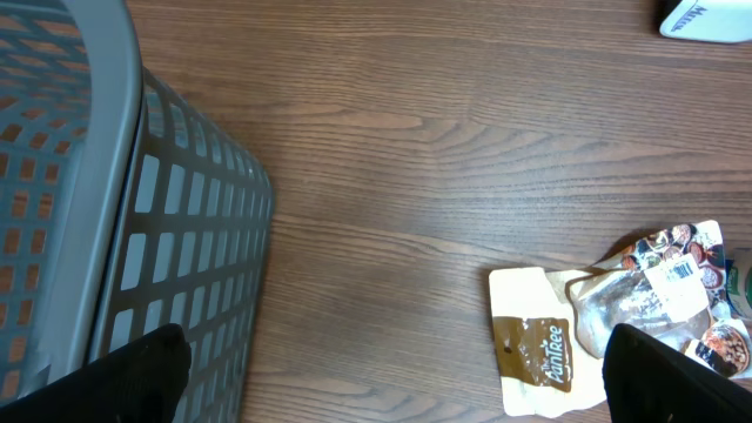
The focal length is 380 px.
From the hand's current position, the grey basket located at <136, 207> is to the left.
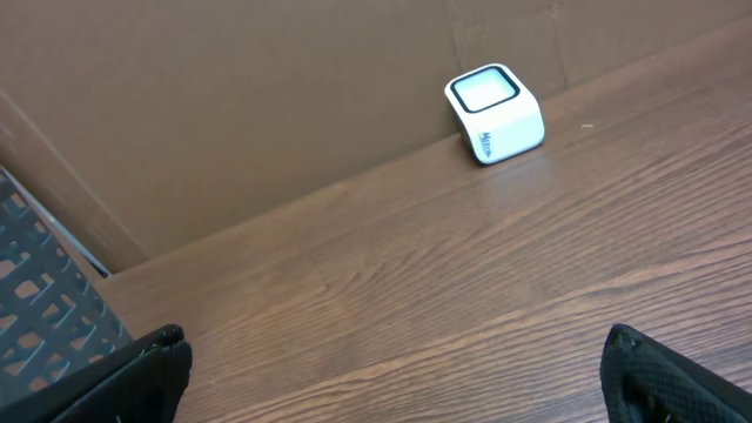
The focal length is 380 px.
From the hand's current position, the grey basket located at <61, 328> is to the left.
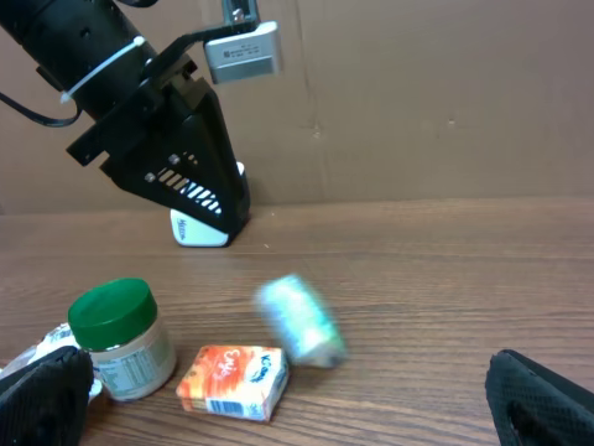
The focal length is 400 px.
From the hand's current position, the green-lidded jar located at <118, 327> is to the left.
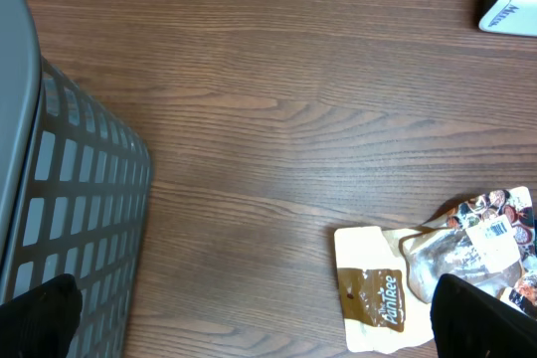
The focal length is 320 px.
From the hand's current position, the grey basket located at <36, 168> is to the left.
